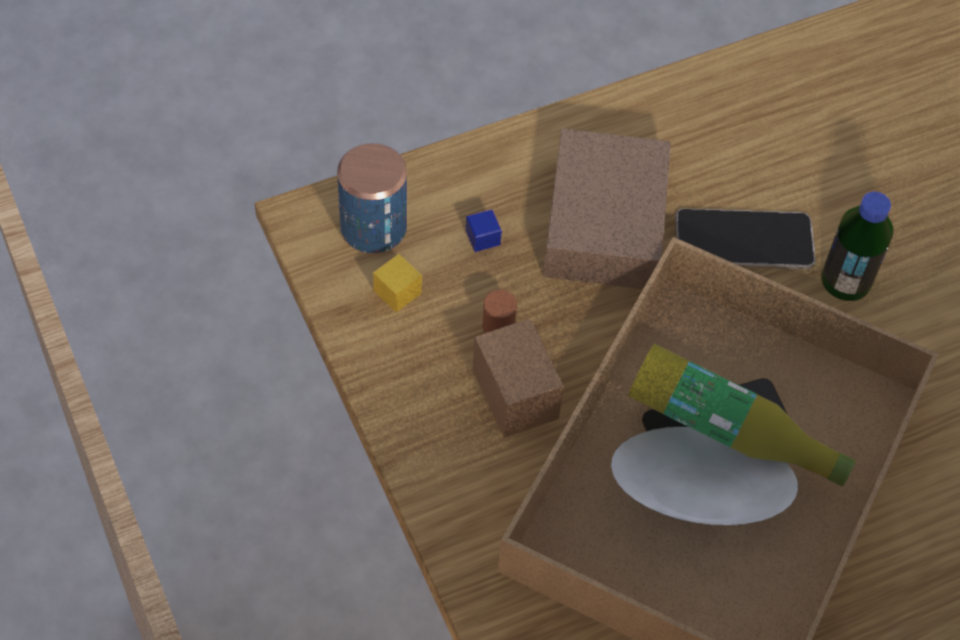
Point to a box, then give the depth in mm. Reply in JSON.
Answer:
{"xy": [517, 377], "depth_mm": 1764}

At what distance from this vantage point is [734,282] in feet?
6.095

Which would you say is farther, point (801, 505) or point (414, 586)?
point (414, 586)

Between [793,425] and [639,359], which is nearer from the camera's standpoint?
[793,425]

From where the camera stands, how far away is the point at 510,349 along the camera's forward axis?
1781mm

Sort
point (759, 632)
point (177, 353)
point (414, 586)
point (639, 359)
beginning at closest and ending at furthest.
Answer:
point (759, 632), point (639, 359), point (414, 586), point (177, 353)

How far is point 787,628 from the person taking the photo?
1.704 m

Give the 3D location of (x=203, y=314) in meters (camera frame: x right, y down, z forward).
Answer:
(-0.468, -0.009, 2.955)

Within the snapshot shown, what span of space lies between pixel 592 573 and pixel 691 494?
0.411 ft

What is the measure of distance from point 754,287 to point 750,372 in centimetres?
9.1

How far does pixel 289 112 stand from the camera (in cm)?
318.9

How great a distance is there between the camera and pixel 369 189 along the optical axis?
1.832 meters

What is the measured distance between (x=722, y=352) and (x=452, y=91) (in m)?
1.470

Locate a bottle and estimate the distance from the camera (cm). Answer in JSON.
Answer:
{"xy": [858, 248], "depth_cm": 182.9}

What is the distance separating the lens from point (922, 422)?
1.834 metres

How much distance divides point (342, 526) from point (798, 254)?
3.542 ft

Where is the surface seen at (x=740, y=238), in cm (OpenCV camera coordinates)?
(28.9, -9.1, 194.0)

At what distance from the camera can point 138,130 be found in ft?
10.350

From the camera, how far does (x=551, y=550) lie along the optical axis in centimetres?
173.8
